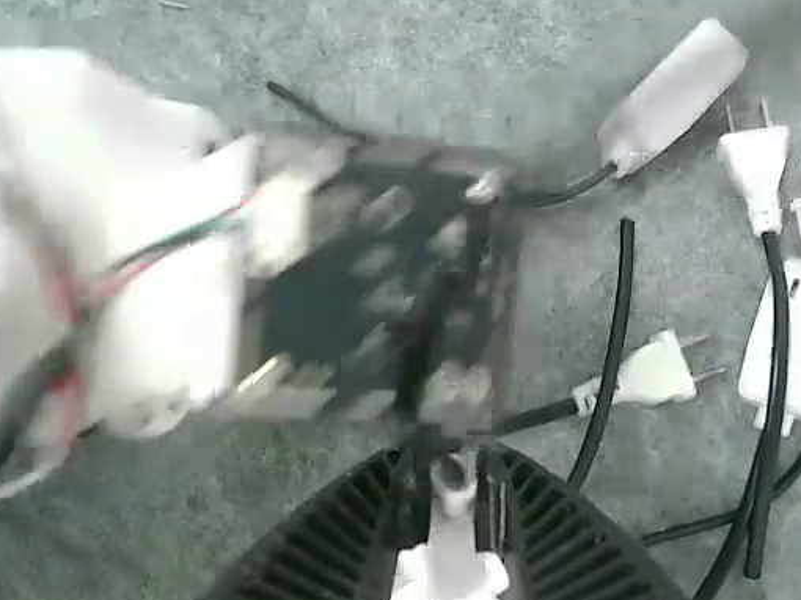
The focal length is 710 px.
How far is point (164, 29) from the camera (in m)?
0.235
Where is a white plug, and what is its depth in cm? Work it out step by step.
Pixel: (754, 154)
Opposite edges: (724, 164), (782, 169)
Span in pixels = √((782 − 724)² + (169 − 164)²) = 58 px
True span ≈ 2.0 cm
Distance = focal length × true span / span in pixels = 710 × 2.0 / 58 = 24.5 cm
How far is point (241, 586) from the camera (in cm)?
9.0
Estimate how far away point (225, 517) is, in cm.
22.2
